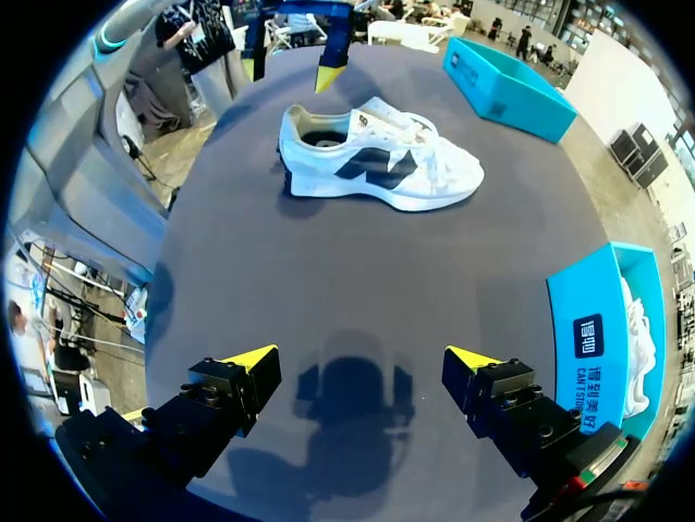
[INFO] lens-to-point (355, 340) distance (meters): 0.25
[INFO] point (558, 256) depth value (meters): 0.27
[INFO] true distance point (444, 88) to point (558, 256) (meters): 0.52
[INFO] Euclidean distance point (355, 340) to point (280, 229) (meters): 0.18
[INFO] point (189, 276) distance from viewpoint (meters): 0.28
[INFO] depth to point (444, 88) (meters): 0.46
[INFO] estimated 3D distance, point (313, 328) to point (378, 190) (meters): 0.19
